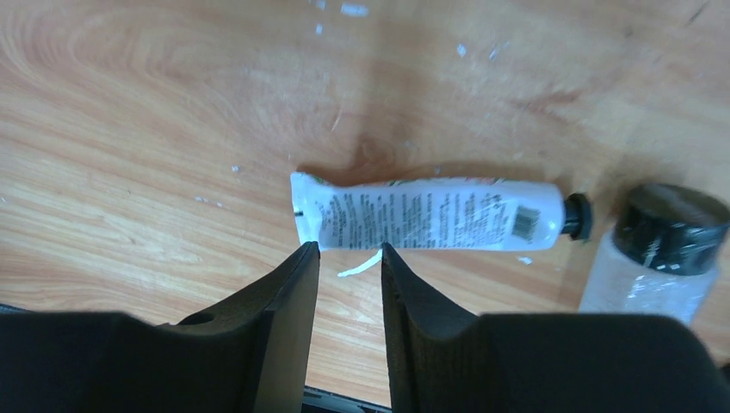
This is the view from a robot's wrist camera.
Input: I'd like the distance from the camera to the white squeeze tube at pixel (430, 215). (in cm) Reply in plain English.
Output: I'd estimate 14.4 centimetres.
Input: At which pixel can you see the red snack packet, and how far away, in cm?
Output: No red snack packet in view, so I can't say.
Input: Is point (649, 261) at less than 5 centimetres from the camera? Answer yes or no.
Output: no
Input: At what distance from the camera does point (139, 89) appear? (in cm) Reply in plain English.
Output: 14.3 centimetres or so.
